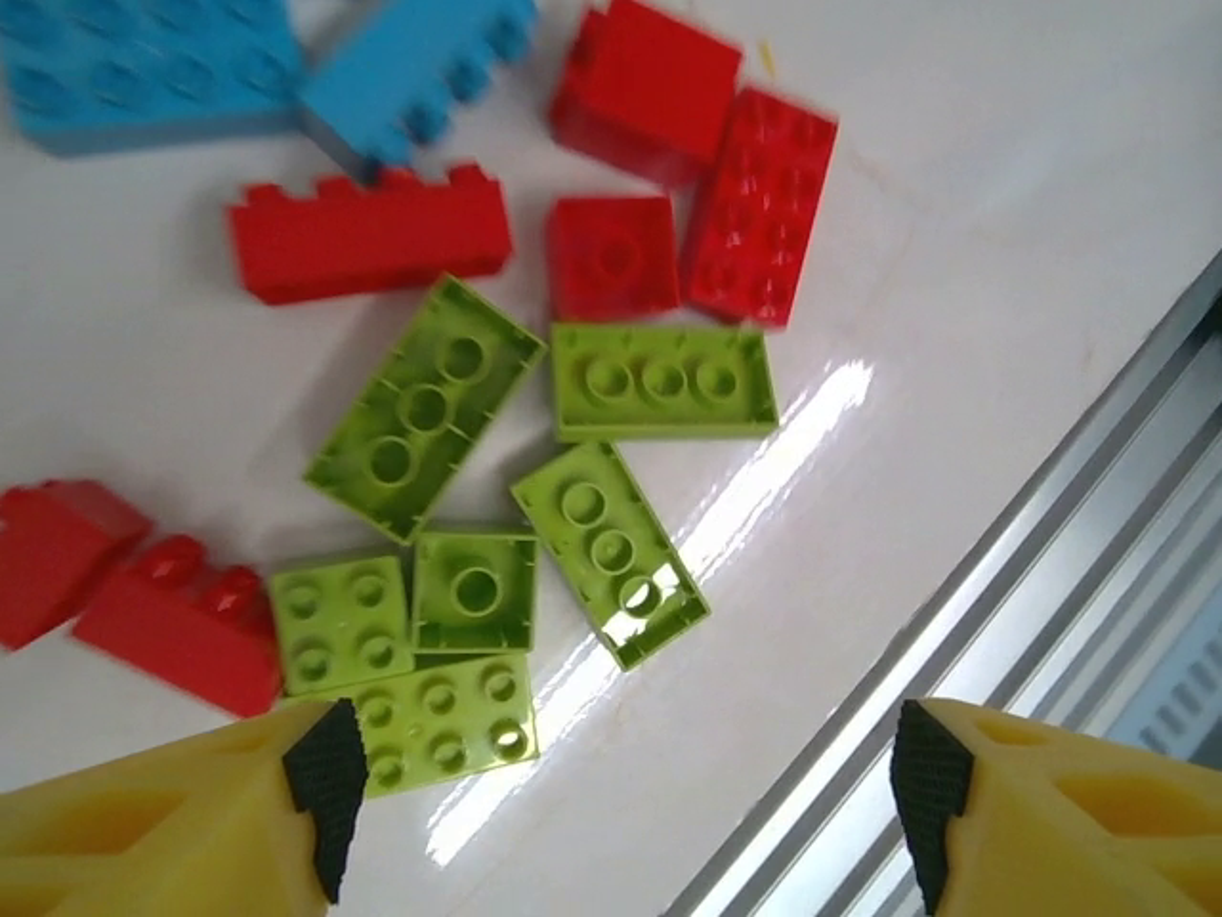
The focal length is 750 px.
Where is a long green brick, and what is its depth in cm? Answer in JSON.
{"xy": [388, 463], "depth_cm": 19.1}
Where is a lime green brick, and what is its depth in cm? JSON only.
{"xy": [631, 381], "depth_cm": 20.8}
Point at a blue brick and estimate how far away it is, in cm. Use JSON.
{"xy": [107, 75], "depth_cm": 17.0}
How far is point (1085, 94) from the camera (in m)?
0.259
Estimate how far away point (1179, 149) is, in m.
0.270
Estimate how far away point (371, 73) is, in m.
0.174
